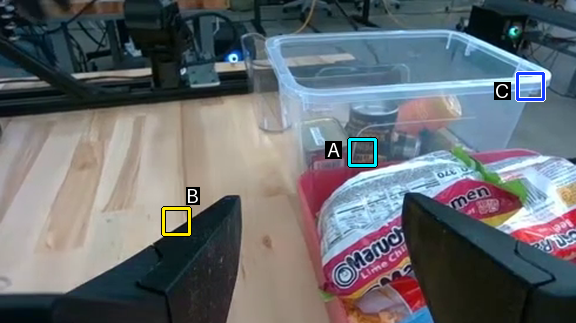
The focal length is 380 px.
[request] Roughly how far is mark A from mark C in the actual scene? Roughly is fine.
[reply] 161 millimetres
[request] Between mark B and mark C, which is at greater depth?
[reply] mark B
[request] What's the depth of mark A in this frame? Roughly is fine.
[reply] 361 millimetres
